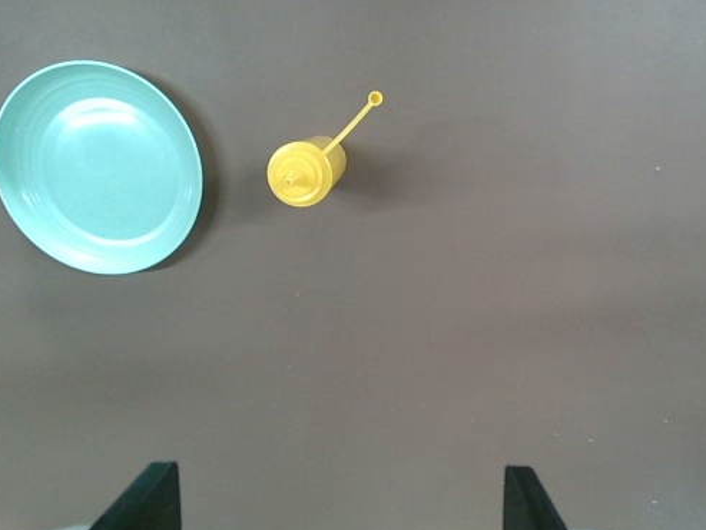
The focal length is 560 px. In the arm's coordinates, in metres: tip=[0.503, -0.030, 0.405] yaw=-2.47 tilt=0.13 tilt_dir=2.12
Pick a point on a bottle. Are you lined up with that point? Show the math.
Bottle: pixel (305, 175)
Going straight down, the gripper lands at: (374, 236)
Gap right in the picture ≈ -0.045 m
Gap up in the picture ≈ 0.072 m
Picture right, in the arm's axes = (cos(yaw), sin(yaw)) = (cos(-2.47), sin(-2.47)) = (-0.783, -0.622)
Picture up, in the arm's axes = (-sin(yaw), cos(yaw)) = (0.622, -0.783)
Move = gap right · picture right + gap up · picture up = -0.045 · (-0.783, -0.622) + 0.072 · (0.622, -0.783) = (0.080, -0.028) m
New position = tip + move = (0.503, -0.030) + (0.080, -0.028) = (0.583, -0.058) m
Distance to move = √(0.080² + (-0.028)²) = 0.085 m
Lined up (within 0.02 m)? 0.085 ≥ 0.02, so no
